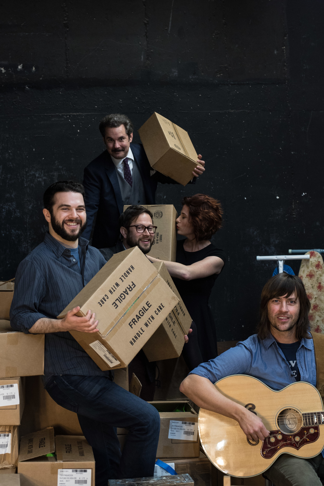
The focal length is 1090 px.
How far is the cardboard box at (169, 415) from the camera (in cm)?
532.3
